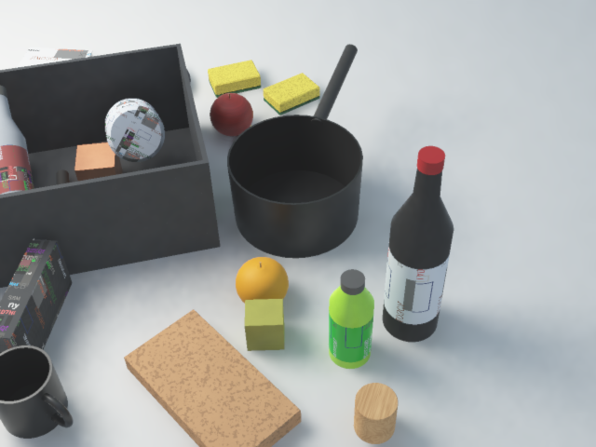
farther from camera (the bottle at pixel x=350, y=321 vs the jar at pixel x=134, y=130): the jar
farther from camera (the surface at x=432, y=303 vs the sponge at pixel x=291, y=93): the sponge at pixel x=291, y=93
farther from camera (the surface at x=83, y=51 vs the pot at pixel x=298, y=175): the surface at x=83, y=51
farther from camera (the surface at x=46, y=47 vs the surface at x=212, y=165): the surface at x=46, y=47
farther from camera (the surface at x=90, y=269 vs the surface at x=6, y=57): the surface at x=6, y=57
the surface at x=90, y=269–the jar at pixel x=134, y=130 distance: 0.7 ft
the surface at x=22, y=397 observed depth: 3.3 ft
